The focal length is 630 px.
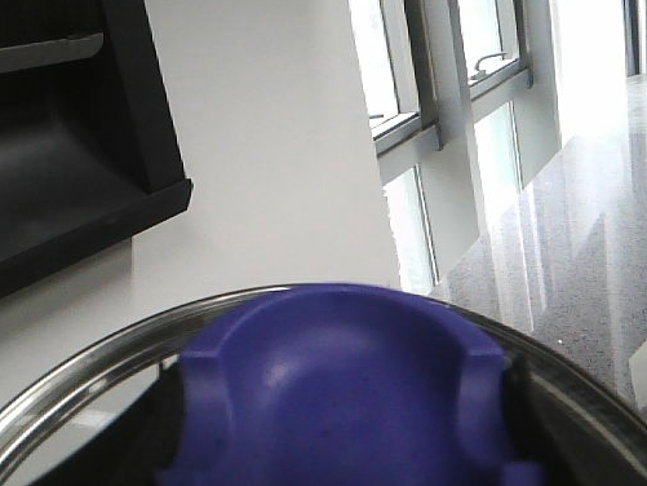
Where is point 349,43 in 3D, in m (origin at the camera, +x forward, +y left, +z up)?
(0.732, -0.030, 0.231)

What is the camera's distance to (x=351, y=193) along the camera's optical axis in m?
0.74

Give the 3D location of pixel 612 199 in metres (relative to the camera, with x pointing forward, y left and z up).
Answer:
(1.137, -0.524, 0.078)

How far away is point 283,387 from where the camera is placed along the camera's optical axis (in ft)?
0.35

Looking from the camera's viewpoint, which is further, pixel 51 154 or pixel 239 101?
pixel 239 101

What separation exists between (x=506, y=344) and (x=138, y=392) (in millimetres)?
145

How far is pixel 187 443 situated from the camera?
93mm

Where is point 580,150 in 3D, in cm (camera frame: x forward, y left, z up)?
(149.2, -61.1, 22.0)

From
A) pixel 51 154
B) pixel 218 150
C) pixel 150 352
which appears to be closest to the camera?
pixel 150 352

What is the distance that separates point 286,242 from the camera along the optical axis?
24.94 inches

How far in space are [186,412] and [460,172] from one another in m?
1.74

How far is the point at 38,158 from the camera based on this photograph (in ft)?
1.36

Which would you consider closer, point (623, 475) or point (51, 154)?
point (623, 475)

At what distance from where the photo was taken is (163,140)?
0.44 metres

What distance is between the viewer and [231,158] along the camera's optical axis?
56.8 cm

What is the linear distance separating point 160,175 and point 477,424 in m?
0.38

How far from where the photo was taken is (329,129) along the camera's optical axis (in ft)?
2.30

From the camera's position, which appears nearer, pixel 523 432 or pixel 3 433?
pixel 523 432

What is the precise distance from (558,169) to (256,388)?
55.01 inches

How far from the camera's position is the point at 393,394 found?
0.353 feet

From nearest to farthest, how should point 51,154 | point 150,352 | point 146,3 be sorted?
point 150,352 → point 51,154 → point 146,3

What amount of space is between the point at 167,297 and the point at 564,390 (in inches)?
17.45

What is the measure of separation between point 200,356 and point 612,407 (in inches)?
7.06
